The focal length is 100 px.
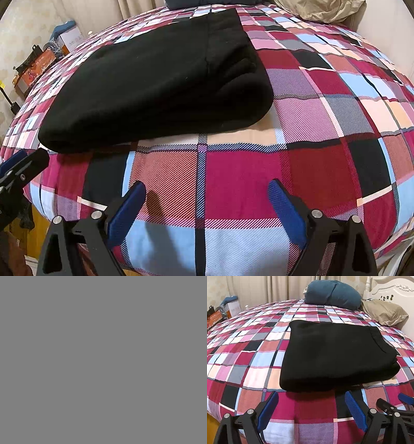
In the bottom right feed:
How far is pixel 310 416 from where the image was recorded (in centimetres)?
14.0

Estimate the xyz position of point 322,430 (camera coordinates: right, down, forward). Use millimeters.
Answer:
(20, 115, 122)

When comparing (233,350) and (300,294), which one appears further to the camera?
(300,294)

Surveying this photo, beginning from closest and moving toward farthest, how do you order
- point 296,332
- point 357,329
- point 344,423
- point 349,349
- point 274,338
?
1. point 344,423
2. point 349,349
3. point 296,332
4. point 357,329
5. point 274,338

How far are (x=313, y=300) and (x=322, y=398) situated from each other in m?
0.831

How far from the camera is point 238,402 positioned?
14.3 centimetres

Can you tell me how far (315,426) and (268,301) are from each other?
5.818 ft

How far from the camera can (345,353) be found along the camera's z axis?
0.585 feet

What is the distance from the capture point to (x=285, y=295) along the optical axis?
1263 millimetres

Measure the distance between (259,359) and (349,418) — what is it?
0.820 ft

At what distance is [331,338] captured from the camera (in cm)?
21.5

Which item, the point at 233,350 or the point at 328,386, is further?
the point at 233,350

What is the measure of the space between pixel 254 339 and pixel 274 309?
509 mm

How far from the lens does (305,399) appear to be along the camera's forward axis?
16.1cm

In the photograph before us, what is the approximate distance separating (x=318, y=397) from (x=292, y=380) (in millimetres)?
61

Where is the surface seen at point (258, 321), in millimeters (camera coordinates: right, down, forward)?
(-303, -232, 466)

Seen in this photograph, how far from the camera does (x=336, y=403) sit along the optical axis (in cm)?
15.4

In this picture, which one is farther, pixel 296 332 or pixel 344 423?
pixel 296 332

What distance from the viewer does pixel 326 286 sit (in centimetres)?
62.9

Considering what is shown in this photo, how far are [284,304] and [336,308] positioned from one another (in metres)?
0.527

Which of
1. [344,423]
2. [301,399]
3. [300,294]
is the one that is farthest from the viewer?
[300,294]

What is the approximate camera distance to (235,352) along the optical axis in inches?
9.94

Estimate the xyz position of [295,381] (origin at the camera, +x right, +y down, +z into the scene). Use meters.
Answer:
(-0.022, 0.031, 0.139)
